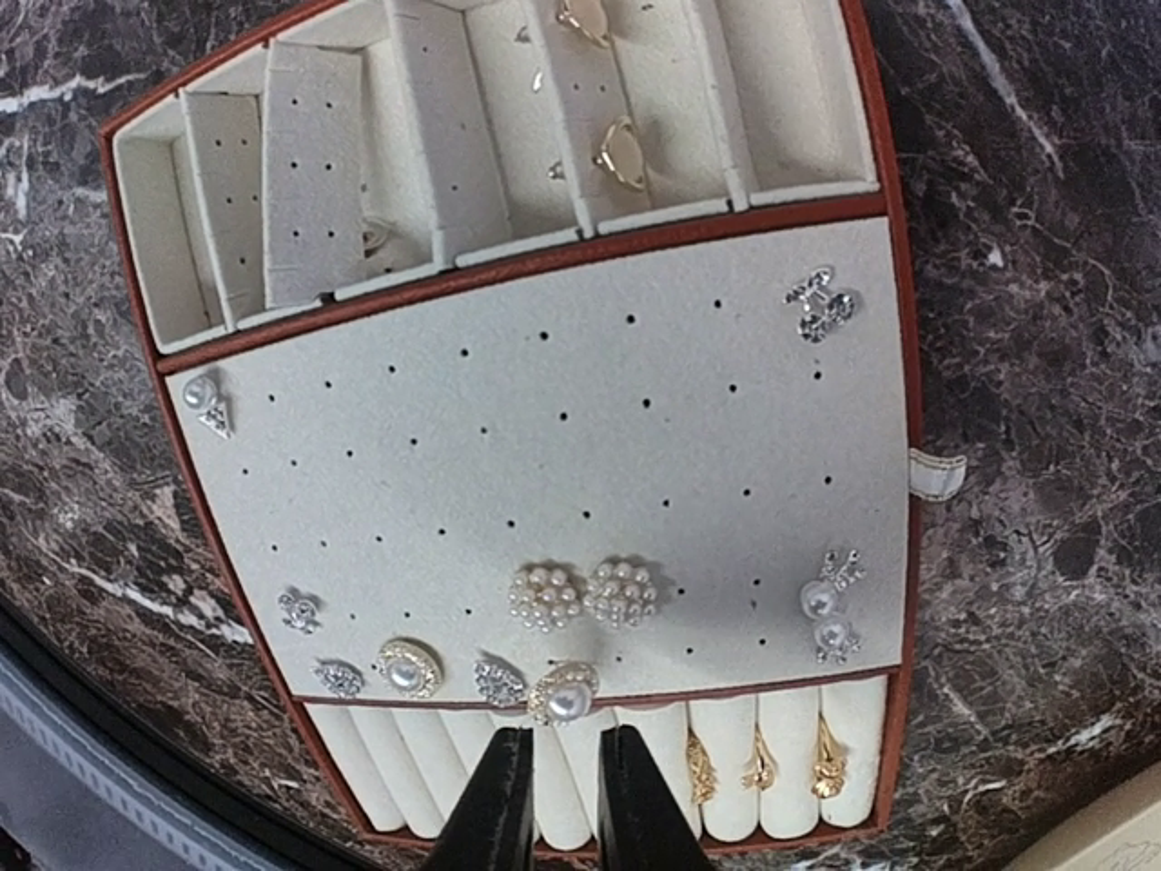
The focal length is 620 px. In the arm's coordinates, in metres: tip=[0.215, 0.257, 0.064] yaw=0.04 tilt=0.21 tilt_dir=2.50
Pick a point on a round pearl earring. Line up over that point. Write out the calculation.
Round pearl earring: at (565, 690)
Going straight down, the gripper lands at: (582, 682)
Offset right in the image: about -0.003 m
Offset up in the image: about -0.001 m
Image right, in the arm's axes = (cos(yaw), sin(yaw)) = (cos(0.04), sin(0.04)) = (0.999, 0.040)
Image up, in the arm's axes = (-sin(yaw), cos(yaw)) = (-0.040, 0.999)
Move = offset right * image right + offset up * image up = -0.003 * (0.999, 0.040) + (-0.001) * (-0.040, 0.999) = (-0.003, -0.001) m
New position = tip + move = (0.215, 0.257) + (-0.003, -0.001) = (0.212, 0.256) m
Distance to move = sqrt((-0.003)^2 + (-0.001)^2) = 0.003 m
Lined up before moving (within 0.02 m)? 0.003 < 0.02, so yes
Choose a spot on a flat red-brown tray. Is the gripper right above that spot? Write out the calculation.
Flat red-brown tray: at (902, 456)
Going straight down, the gripper lands at: (582, 682)
Offset right in the image: about 0.054 m
Offset up in the image: about 0.045 m
Image right, in the arm's axes = (cos(yaw), sin(yaw)) = (cos(0.04), sin(0.04)) = (0.999, 0.040)
Image up, in the arm's axes = (-sin(yaw), cos(yaw)) = (-0.040, 0.999)
Move = offset right * image right + offset up * image up = 0.054 * (0.999, 0.040) + 0.045 * (-0.040, 0.999) = (0.052, 0.047) m
New position = tip + move = (0.215, 0.257) + (0.052, 0.047) = (0.267, 0.304) m
Distance to move = sqrt(0.052^2 + 0.047^2) = 0.070 m
Lined up (within 0.02 m)? 0.070 >= 0.02, so no
